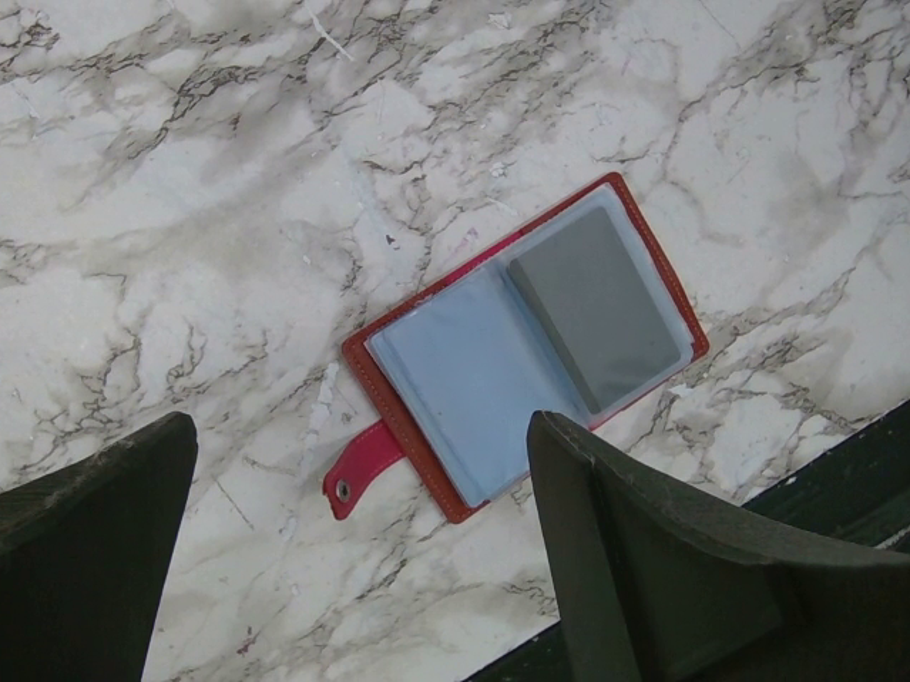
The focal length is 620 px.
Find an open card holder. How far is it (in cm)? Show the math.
Position in the image: (527, 346)
Edge pixels: (325, 483), (665, 256)
Apparent size = sqrt((665 - 325)^2 + (483 - 256)^2) = 409 px
Actual size: about 19.8 cm
Distance = focal length * actual size / apparent size = 620 * 19.8 / 409 = 30.0 cm
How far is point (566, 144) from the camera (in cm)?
29.4
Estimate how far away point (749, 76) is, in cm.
30.6
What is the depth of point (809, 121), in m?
0.314
